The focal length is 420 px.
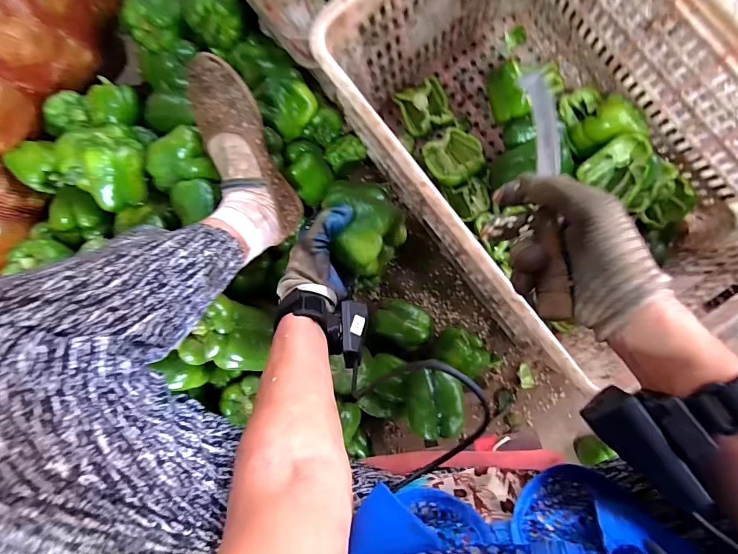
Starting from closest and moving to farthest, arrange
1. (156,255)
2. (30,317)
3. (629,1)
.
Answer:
(30,317)
(156,255)
(629,1)

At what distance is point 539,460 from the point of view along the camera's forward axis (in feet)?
1.300

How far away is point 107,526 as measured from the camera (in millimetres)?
247

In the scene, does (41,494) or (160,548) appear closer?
(41,494)

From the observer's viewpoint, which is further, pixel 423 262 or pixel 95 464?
pixel 423 262

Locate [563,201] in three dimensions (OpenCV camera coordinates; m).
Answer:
(0.130, -0.050, 0.280)

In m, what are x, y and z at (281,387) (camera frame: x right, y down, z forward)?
(-0.070, 0.089, 0.336)

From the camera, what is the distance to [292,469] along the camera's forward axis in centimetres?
28.0

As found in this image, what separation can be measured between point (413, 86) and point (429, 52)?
5.9 centimetres

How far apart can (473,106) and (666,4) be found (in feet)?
0.955

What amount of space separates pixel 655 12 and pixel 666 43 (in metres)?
0.038

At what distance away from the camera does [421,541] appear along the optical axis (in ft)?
0.834

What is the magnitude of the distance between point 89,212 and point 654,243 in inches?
33.28

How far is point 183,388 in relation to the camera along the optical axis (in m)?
0.578

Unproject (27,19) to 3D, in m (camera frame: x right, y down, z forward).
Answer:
(-0.485, -0.366, 0.594)

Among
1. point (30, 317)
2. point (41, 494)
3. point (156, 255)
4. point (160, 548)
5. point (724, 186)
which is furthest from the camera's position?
point (724, 186)

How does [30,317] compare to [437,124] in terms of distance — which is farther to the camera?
[437,124]

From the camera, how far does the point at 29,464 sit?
240mm

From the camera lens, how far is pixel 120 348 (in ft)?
1.050

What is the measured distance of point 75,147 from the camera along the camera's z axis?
542 mm

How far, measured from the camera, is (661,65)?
0.509m

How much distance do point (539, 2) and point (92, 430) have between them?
755 mm

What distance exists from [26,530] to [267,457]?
0.444ft
